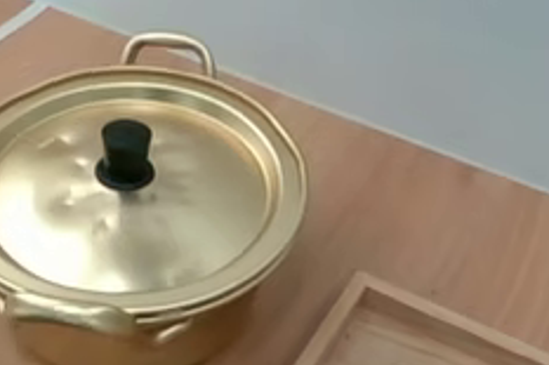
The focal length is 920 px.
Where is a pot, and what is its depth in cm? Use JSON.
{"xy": [126, 201], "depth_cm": 41.4}
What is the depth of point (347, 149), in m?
0.580
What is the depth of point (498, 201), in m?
0.552
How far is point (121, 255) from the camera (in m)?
0.395
